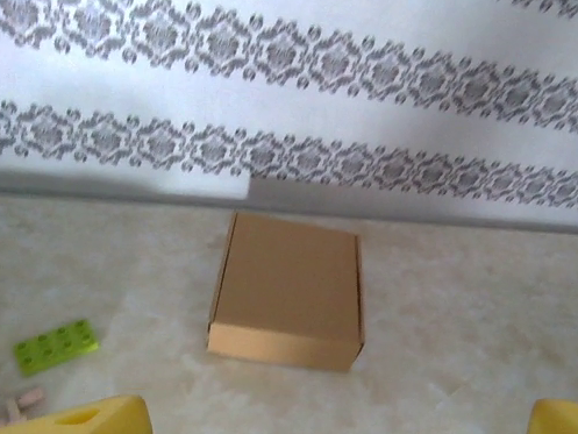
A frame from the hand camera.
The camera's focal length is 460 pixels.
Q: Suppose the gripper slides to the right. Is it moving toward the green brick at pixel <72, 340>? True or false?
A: False.
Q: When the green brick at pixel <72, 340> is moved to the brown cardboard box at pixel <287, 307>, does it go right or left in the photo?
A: Right.
